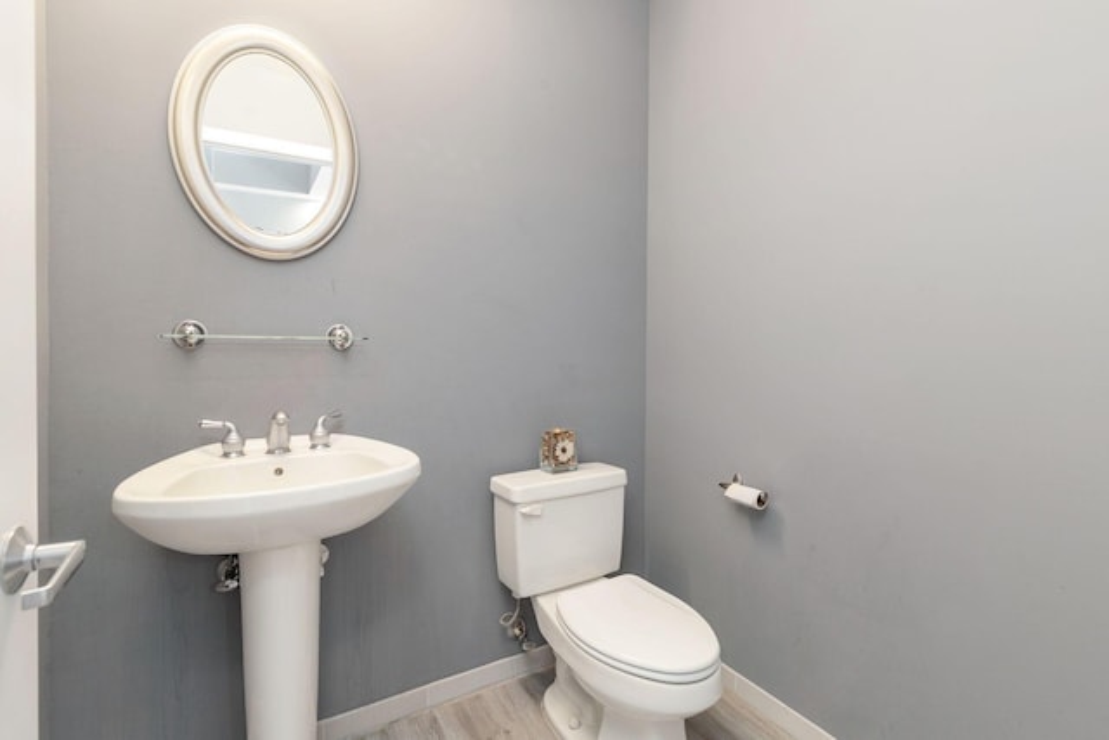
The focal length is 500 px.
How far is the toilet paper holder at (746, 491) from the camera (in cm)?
149.1
